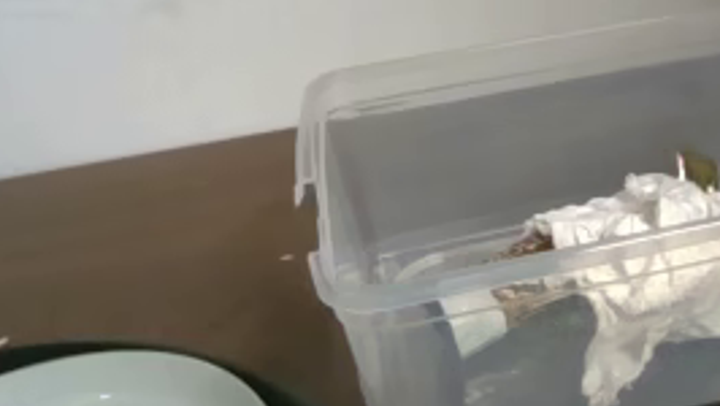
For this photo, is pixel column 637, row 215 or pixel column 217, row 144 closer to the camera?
pixel column 637, row 215
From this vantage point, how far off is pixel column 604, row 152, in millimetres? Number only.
449
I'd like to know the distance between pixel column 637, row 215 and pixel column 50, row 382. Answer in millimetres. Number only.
259
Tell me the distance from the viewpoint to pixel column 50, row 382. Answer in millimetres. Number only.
403
